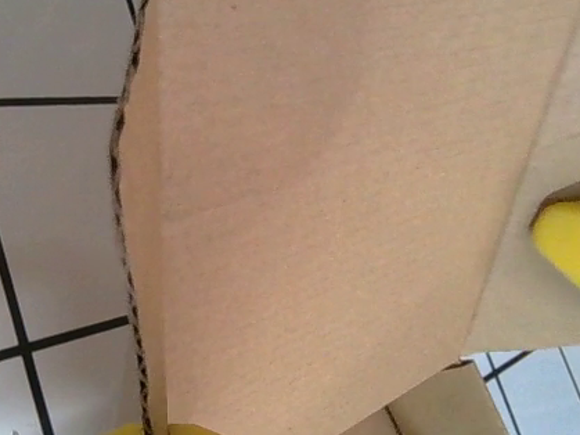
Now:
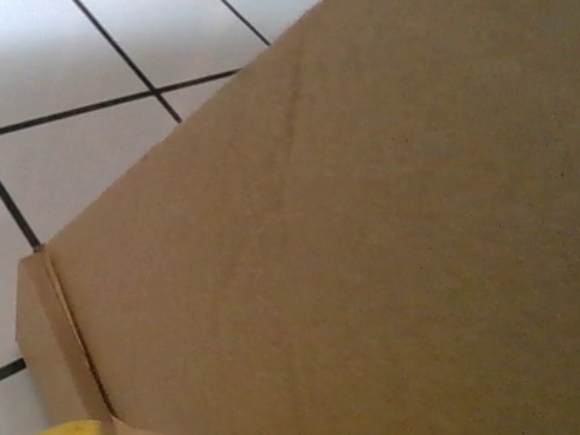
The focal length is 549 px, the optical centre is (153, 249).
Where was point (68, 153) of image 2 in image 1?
[56, 148]
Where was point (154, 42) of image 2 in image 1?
hidden
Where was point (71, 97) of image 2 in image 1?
[77, 82]
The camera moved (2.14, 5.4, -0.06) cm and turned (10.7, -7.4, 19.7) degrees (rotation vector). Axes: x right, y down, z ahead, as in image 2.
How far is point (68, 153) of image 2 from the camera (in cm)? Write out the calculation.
In image 1: (56, 148)
Lens distortion: small
Without the rotation = (56, 148) rotated by (-10.7, 7.4, -19.7) degrees = (117, 276)
Shift in y = 276 - 153 = 123 px
Pixels from centre = 276 - 249 = 27 px
Depth = (focal length · move down - pixels from centre · move ahead) / shift = (549 · 5.4 - 27 · (-0.06)) / 123 = (2964.6 - (-1.62)) / 123 = 2966.22 / 123 = 24.1 cm
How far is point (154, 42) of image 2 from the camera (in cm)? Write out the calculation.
In image 1: hidden, so can't triangulate
Depth ≈ 30.7 cm
